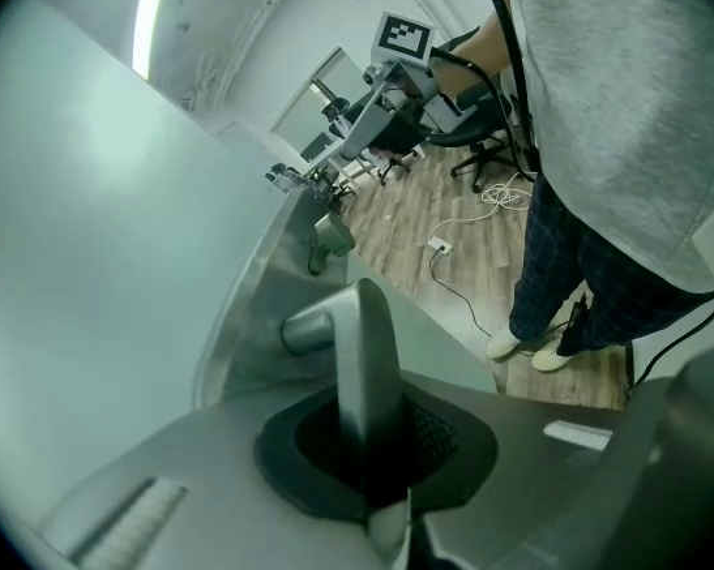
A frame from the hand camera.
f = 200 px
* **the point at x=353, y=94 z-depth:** 1.99 m.
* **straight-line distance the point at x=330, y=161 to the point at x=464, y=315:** 2.61 m.
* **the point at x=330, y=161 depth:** 2.45 m.
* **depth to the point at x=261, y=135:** 2.80 m.
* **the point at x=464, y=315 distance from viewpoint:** 0.93 m.
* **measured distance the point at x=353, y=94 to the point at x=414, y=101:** 2.96 m.
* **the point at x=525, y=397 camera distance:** 0.58 m.
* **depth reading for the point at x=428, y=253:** 1.28 m.
